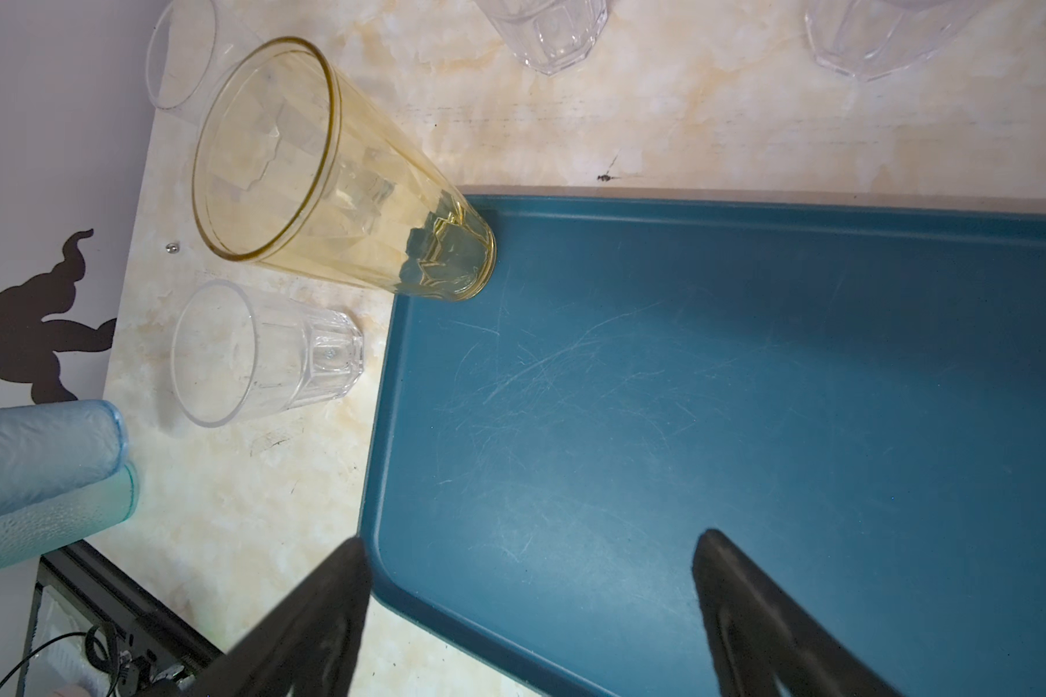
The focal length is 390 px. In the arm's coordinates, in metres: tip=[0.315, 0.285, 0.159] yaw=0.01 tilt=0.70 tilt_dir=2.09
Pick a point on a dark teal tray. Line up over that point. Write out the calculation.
Dark teal tray: pixel (824, 383)
Where the gripper would land: (630, 465)
Offset right in the picture ≈ 0.097 m
Offset up in the picture ≈ 0.044 m
Picture right, in the arm's axes = (cos(yaw), sin(yaw)) = (cos(0.01), sin(0.01)) = (1.000, 0.010)
Picture up, in the arm's axes = (-sin(yaw), cos(yaw)) = (-0.010, 1.000)
Move = offset right × picture right + offset up × picture up = 0.097 × (1.000, 0.010) + 0.044 × (-0.010, 1.000) = (0.097, 0.045) m
Goal = tip + move = (0.315, 0.285) + (0.097, 0.045) = (0.412, 0.330) m
Length of the move = √(0.097² + 0.045²) = 0.107 m
Already lined up (within 0.02 m)? 0.107 ≥ 0.02, so no
